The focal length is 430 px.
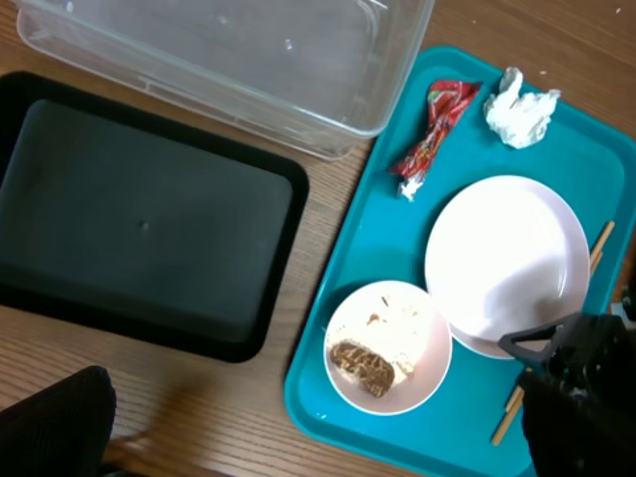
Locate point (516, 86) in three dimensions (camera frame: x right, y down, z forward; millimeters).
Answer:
(195, -150, 421)

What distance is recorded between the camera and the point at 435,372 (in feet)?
1.314

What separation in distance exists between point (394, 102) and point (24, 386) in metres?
0.394

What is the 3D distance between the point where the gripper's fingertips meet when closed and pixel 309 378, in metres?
0.339

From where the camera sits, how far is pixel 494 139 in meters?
0.457

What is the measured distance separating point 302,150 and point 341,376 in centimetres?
21.9

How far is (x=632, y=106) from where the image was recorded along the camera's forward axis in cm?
49.2

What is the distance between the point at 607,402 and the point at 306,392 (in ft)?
0.820

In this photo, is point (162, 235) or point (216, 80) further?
point (162, 235)

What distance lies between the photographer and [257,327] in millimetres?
408

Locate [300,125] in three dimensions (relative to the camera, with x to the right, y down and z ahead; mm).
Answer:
(-15, -95, 360)

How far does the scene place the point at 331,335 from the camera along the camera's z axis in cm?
40.4

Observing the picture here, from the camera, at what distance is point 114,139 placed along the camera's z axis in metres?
0.390

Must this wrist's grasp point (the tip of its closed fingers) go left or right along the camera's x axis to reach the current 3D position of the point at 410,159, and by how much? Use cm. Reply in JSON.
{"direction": "right", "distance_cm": 8.6}

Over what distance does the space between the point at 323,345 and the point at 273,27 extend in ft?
1.009

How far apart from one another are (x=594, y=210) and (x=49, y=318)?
564 millimetres

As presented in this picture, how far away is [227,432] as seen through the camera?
40.4 cm

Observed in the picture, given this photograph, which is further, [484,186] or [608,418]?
[484,186]

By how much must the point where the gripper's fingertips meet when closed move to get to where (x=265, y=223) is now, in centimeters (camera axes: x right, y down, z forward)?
(-5.0, -4.9, 31.8)

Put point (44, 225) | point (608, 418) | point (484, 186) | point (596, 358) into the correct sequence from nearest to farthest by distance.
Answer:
1. point (608, 418)
2. point (596, 358)
3. point (44, 225)
4. point (484, 186)

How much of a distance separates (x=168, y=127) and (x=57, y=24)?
11.1 cm

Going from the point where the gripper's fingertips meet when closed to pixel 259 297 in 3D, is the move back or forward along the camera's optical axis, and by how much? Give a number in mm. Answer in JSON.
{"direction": "forward", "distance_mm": 316}

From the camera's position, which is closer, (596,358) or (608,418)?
(608,418)

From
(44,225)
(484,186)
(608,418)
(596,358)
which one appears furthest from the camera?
(484,186)

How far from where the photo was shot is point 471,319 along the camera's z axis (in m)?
0.444

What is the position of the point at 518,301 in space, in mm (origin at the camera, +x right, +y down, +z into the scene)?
(212, 67, 453)

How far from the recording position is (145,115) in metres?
0.389
